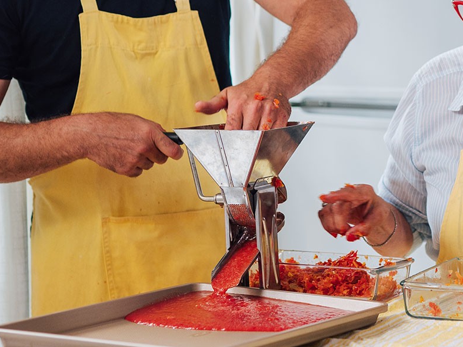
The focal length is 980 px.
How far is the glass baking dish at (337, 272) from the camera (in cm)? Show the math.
Edge pixels: (278, 262), (408, 276)
Physical size ≈ 20.2 cm
Size in pixels = √((408 − 278)² + (276 − 262)²) = 131 px
Depth = focal length × physical size / size in pixels = 980 × 20.2 / 131 = 151.1 cm
